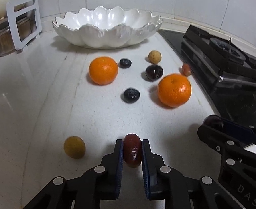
### From where the camera sits, does the white scalloped bowl at pixel (107, 39) lie nearer than the white counter at pixel (22, 101)?
Nope

### Could you estimate how far the small reddish grape at pixel (186, 69) is from the camera, in centimetres? Just the number.
23.6

### Estimate how far the white scalloped bowl at pixel (107, 39) lies from the dark cherry at pixel (154, 72) in the physical scene. Use centimetres. Just the number.
11.5

### Has the dark cherry at pixel (154, 72) got more than 10cm of space between it and the camera?
Yep

